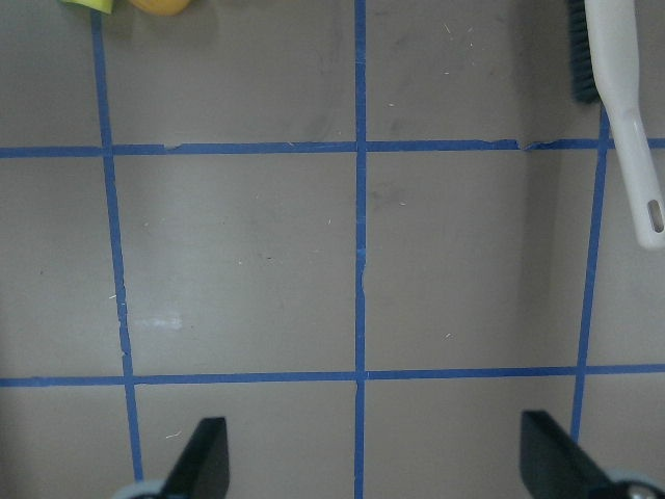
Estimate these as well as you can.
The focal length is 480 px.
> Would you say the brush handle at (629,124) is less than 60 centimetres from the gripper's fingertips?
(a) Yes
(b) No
(a)
